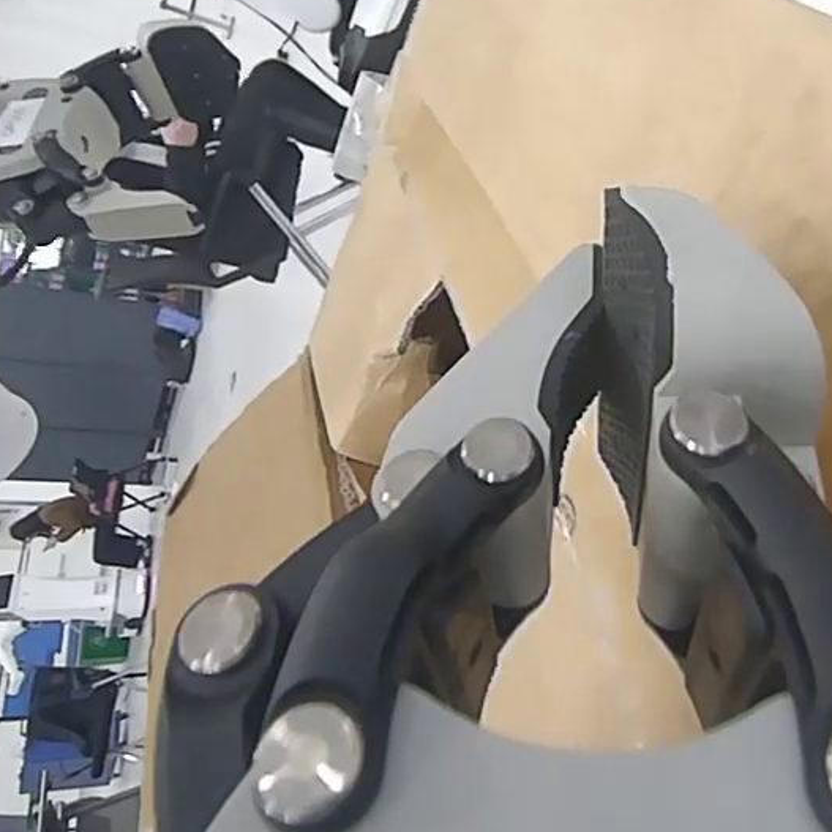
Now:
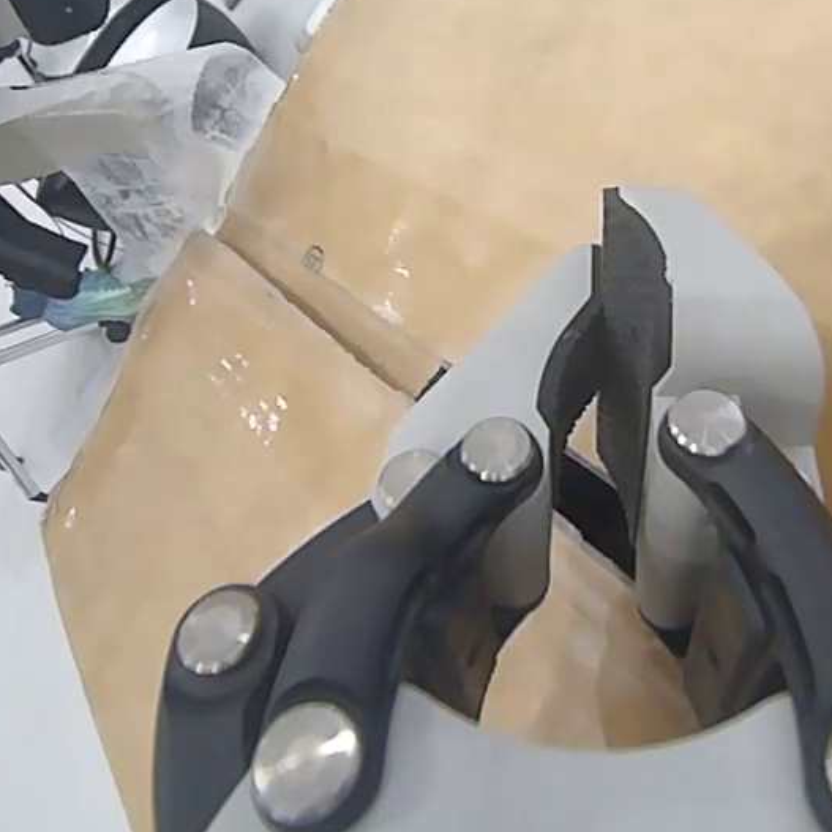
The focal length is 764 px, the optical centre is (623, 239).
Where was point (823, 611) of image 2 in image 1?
on the gripper
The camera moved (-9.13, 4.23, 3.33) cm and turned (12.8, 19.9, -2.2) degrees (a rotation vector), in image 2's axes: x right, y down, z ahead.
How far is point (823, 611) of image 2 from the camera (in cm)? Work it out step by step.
Same point in image 1: it moves with the camera, so can't triangulate
Estimated depth ≈ 6.6 cm
